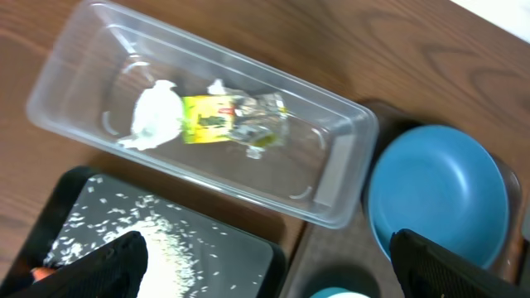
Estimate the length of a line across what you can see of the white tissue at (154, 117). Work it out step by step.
True span ≈ 5.8 cm
Endpoints: (135, 108), (180, 130)
Apparent span = √((180 - 135)² + (130 - 108)²) = 50 px
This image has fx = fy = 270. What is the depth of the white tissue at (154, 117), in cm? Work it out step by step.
Depth = focal length · true span / apparent span = 270 · 5.8 / 50 = 31.3 cm
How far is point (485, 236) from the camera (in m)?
0.360
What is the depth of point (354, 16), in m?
0.408
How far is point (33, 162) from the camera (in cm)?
31.8
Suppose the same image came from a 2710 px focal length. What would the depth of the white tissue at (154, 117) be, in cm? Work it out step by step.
Depth = focal length · true span / apparent span = 2710 · 5.8 / 50 = 314.4 cm
